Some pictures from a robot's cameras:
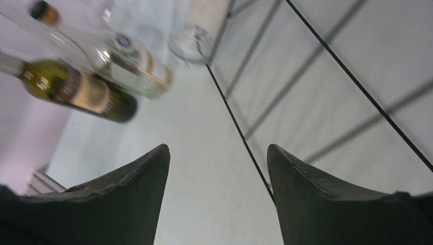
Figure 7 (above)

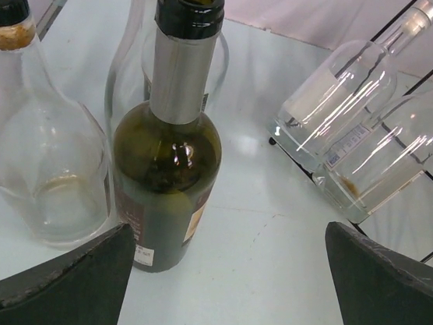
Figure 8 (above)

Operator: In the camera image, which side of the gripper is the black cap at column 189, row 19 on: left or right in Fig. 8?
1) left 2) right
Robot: 1)
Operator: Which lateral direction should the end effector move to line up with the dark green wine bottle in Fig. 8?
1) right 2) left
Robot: 2)
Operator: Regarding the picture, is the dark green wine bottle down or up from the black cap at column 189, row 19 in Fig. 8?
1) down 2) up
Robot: 1)
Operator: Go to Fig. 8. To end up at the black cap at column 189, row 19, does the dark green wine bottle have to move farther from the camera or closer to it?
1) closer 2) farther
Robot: 1)
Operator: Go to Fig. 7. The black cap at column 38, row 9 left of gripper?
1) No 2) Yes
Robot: 2)
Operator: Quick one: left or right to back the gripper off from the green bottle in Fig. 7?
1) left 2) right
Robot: 2)
